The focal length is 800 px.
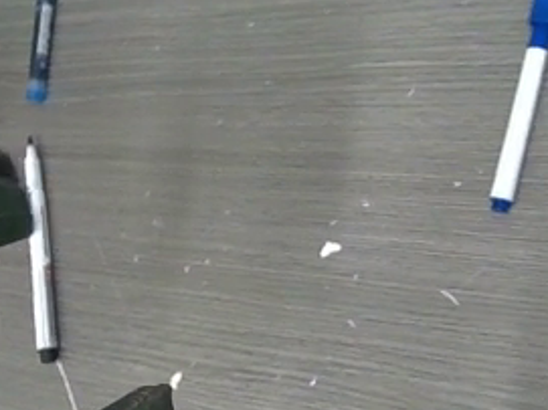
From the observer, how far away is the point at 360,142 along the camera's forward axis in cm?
38.1

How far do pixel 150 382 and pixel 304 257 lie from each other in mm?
108

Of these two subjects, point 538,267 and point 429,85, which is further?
point 429,85

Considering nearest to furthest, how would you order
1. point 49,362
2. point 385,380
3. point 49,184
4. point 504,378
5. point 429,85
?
point 504,378, point 385,380, point 429,85, point 49,362, point 49,184

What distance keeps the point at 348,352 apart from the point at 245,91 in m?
0.15

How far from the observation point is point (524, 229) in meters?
0.33

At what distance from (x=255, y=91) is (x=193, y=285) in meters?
0.10

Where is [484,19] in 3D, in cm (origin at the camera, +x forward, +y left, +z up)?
(36.2, -9.5, 8.3)

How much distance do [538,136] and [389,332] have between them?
0.11 m

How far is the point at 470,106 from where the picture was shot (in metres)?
0.36

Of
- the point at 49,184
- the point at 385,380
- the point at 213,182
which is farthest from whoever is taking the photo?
the point at 49,184

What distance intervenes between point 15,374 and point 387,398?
232 mm

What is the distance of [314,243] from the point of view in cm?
38.1

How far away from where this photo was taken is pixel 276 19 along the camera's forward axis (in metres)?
0.42

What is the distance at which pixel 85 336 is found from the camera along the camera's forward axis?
44.3 centimetres

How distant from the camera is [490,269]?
33.3cm

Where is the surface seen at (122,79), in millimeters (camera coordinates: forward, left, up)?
(470, 83, 68)

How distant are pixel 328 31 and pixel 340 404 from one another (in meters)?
0.18

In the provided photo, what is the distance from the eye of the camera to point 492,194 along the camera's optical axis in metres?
0.33

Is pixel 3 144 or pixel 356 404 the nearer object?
pixel 356 404

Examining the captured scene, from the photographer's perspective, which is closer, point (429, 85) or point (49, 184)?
point (429, 85)

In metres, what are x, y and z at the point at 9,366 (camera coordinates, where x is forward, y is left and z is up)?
(0.469, 0.152, -0.094)

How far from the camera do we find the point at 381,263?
1.183ft
